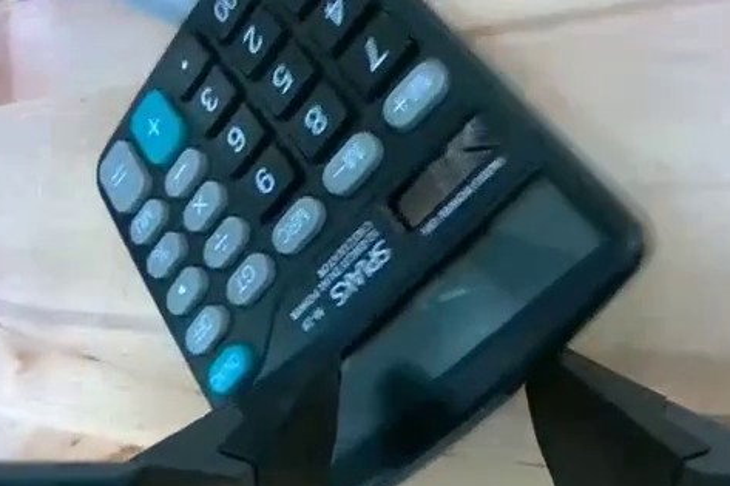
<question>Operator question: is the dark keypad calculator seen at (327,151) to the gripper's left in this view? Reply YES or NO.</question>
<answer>YES.</answer>
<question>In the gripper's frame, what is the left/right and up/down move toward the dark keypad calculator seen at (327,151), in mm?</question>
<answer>Left 27 mm; up 42 mm.</answer>
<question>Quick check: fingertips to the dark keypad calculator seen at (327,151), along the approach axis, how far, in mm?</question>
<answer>About 26 mm.</answer>
